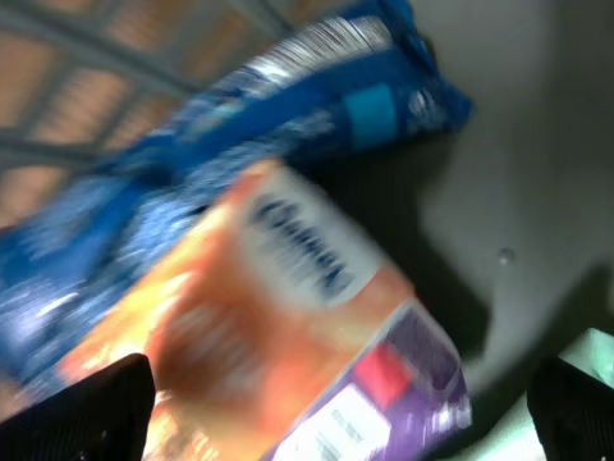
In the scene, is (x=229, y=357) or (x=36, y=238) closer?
(x=229, y=357)

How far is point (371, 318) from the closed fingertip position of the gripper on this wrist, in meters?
0.018

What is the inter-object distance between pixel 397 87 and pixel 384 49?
0.50 inches

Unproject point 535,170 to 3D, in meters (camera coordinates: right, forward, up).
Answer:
(0.082, 0.143, 0.021)

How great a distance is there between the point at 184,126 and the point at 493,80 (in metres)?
0.108

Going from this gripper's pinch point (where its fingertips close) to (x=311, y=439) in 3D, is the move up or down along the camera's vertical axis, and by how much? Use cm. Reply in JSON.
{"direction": "down", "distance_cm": 2.1}

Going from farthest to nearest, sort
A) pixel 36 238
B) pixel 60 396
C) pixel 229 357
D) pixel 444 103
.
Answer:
pixel 444 103 → pixel 36 238 → pixel 229 357 → pixel 60 396

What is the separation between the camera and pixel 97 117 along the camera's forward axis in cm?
12.6

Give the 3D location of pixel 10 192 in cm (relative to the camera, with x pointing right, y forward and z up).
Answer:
(-8.7, 12.8, 1.1)

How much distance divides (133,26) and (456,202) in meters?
0.118

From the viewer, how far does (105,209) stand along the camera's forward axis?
0.118 meters

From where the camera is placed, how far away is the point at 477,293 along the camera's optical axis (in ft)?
0.500

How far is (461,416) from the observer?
0.117 meters

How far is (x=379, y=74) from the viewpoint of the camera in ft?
0.428

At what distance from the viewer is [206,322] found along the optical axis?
0.102 metres

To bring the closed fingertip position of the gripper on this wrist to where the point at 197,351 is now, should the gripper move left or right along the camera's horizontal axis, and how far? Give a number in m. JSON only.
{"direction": "left", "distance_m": 0.032}

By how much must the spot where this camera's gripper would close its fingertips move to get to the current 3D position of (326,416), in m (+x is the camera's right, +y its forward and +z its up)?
(-0.001, 0.014, -0.015)

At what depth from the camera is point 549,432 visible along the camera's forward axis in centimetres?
8.4

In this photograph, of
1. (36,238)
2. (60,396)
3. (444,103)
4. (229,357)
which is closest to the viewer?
(60,396)

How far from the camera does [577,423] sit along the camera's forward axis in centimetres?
7.4

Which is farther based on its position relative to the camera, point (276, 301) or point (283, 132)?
point (283, 132)

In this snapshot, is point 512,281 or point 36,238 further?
point 512,281

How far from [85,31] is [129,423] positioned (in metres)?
0.092

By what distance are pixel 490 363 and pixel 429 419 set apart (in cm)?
5.3

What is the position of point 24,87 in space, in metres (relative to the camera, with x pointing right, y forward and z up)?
(-0.069, 0.106, 0.035)

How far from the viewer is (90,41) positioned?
10.7cm

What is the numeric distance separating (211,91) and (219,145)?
0.020 meters
